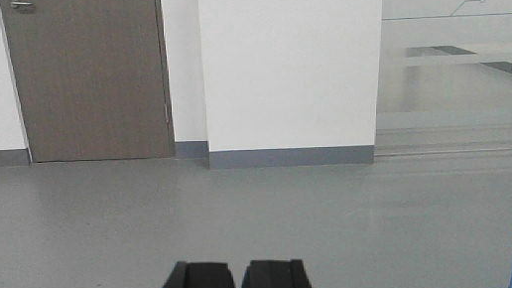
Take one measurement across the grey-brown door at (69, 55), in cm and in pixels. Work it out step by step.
Physical span ~ 91.5 cm
Opposite edges: (11, 62), (164, 46)
Apparent span = sqrt((164 - 11)**2 + (62 - 46)**2) = 154 px
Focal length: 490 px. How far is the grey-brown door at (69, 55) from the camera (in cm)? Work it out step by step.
Distance from the camera = focal length * physical span / apparent span = 490 * 91.5 / 154 = 291.1 cm
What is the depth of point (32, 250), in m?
2.071
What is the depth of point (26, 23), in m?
2.860
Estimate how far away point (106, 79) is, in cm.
296.8
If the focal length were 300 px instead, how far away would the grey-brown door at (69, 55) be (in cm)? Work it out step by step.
Distance from the camera = focal length * physical span / apparent span = 300 * 91.5 / 154 = 178.2 cm
